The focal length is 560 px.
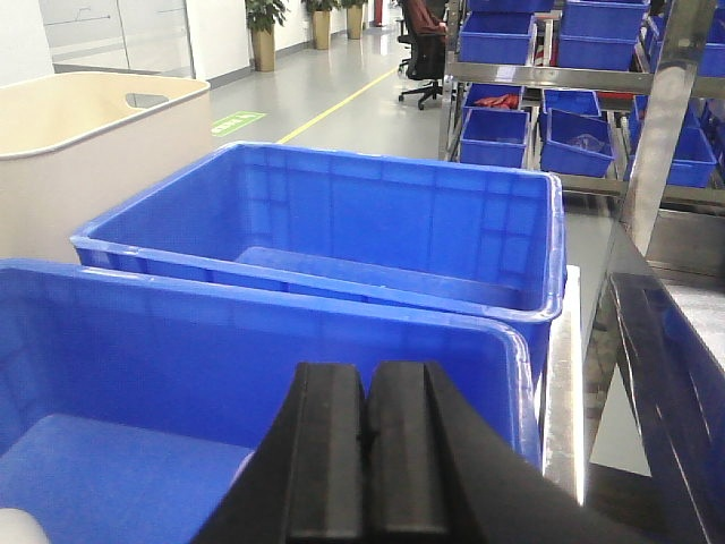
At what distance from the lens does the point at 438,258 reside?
0.725m

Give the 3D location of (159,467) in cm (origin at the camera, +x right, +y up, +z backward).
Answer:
(-16.7, -17.8, -46.4)

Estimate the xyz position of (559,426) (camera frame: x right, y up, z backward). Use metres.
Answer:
(0.170, -0.150, -0.483)

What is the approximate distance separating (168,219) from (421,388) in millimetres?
559

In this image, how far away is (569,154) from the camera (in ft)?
9.210

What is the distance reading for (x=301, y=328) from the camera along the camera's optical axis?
407 mm

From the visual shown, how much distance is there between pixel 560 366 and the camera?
548mm

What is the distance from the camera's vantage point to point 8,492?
1.449 feet

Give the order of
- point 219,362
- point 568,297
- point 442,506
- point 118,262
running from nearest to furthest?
point 442,506
point 219,362
point 118,262
point 568,297

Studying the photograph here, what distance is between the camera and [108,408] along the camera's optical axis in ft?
1.629

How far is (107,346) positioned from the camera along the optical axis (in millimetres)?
460

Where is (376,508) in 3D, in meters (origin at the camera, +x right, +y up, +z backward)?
(0.002, -0.033, -0.073)

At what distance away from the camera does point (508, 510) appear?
0.073m

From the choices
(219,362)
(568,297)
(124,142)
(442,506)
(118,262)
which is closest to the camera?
(442,506)

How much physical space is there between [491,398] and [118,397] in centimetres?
31.8

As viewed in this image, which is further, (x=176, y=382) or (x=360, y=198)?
(x=360, y=198)

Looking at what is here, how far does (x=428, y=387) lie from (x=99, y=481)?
445 millimetres

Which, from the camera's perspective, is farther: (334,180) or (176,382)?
(334,180)

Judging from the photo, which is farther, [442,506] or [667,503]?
[667,503]

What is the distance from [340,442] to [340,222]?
0.660 m

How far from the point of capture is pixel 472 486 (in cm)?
8.1

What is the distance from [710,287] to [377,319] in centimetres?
43.7
